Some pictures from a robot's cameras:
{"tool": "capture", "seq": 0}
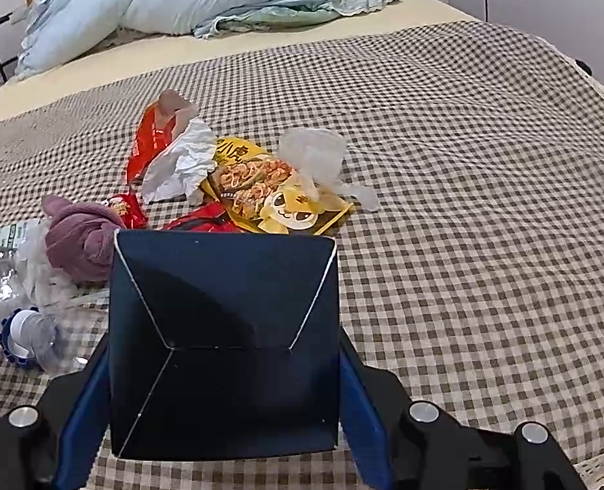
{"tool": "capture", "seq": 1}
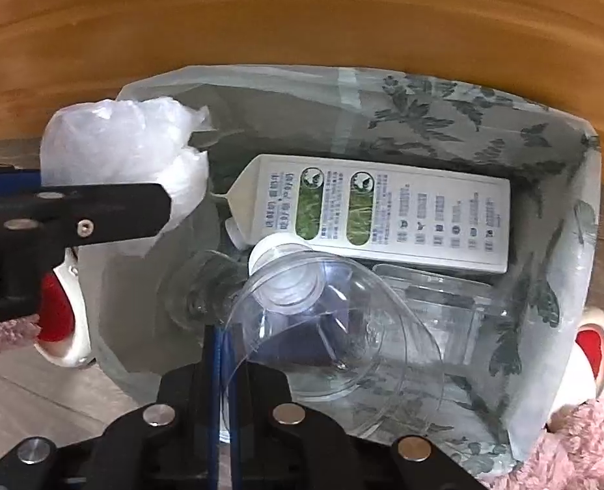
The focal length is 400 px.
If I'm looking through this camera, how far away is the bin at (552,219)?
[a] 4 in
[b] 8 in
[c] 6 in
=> [b]
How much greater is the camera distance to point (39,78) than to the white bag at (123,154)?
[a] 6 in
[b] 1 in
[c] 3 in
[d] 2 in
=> [c]
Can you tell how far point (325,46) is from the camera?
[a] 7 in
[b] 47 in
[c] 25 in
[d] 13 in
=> [a]
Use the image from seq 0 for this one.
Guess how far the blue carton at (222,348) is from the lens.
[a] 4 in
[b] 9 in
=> [a]
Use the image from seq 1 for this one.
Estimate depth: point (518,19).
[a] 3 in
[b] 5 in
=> [b]
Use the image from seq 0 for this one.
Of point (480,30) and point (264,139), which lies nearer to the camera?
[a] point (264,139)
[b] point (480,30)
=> [a]
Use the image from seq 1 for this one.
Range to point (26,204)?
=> 3 in
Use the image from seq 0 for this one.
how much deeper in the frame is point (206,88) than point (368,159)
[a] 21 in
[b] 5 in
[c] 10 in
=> [c]
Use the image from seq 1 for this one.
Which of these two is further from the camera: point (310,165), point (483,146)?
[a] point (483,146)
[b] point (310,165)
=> [b]
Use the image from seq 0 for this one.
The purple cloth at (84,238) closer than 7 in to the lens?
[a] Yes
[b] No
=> [b]
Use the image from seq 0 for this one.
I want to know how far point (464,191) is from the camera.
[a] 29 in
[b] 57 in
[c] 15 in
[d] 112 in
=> [c]
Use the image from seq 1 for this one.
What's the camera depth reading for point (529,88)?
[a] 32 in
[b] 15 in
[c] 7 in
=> [c]
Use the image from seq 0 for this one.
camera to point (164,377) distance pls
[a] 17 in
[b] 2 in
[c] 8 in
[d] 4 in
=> [d]
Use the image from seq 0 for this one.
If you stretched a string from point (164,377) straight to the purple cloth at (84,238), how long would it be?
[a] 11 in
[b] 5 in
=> [a]
